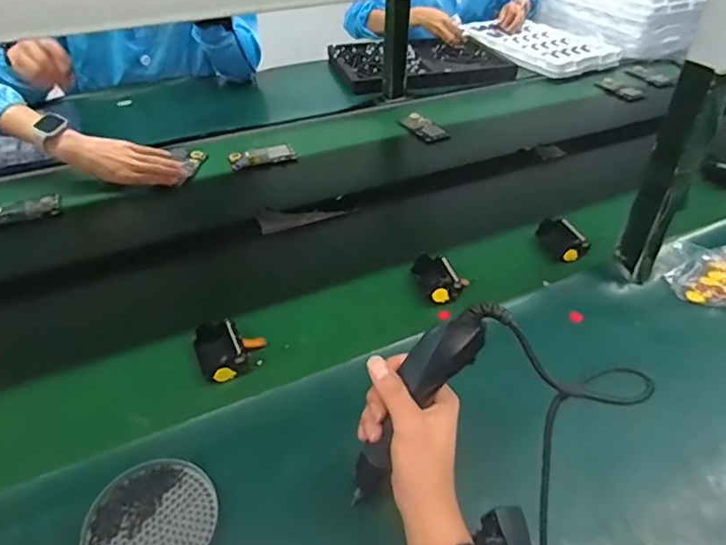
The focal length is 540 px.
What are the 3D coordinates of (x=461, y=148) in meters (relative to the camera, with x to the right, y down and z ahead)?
(0.230, -0.292, 1.250)

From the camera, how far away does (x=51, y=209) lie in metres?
0.92

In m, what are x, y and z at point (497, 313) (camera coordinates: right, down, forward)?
(0.102, 0.031, 0.413)

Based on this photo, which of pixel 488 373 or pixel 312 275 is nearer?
pixel 488 373

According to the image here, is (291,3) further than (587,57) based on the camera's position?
No

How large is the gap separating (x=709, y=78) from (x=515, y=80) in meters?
0.82

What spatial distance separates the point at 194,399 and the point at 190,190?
1.625 feet

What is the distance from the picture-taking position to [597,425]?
612mm

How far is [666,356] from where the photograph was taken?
0.70 meters

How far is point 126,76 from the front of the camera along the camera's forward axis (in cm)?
127.6

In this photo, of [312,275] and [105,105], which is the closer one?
[312,275]

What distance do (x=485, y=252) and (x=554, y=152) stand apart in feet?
1.32

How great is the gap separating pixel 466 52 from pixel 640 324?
39.79 inches

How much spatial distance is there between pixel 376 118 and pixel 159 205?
54.3cm

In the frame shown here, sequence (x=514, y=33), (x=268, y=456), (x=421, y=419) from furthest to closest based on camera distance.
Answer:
1. (x=514, y=33)
2. (x=268, y=456)
3. (x=421, y=419)

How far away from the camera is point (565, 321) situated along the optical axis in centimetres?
70.8

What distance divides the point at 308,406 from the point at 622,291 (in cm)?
46.7

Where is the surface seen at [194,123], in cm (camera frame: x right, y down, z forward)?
(-39.7, -35.3, 126.3)

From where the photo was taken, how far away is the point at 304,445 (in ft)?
1.88

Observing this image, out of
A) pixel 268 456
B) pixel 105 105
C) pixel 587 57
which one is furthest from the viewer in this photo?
pixel 587 57

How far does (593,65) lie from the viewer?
137.7 centimetres

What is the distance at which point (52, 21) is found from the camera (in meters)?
0.32

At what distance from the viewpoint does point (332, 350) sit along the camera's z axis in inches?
26.82
